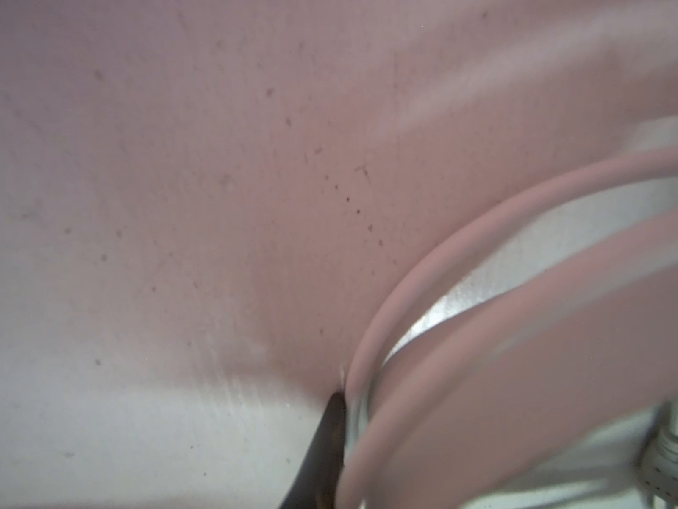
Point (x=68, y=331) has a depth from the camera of 8.4 centimeters.
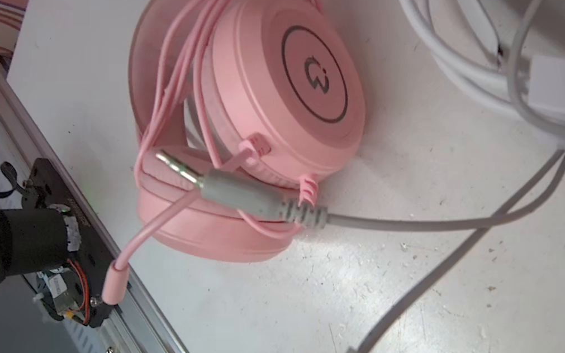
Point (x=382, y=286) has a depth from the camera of 23.7 centimeters.
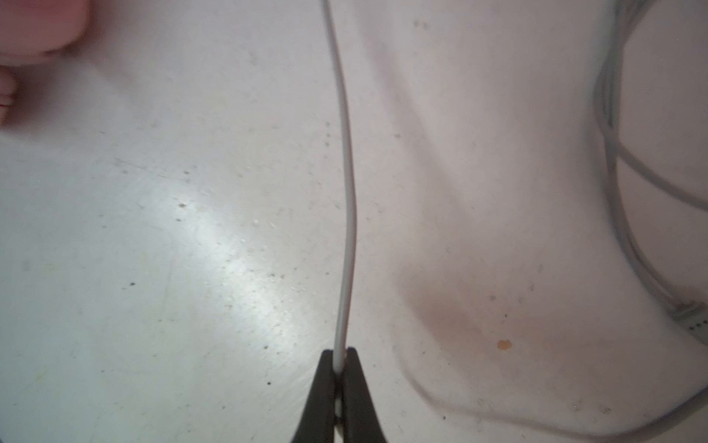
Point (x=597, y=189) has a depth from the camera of 14.1 centimeters.
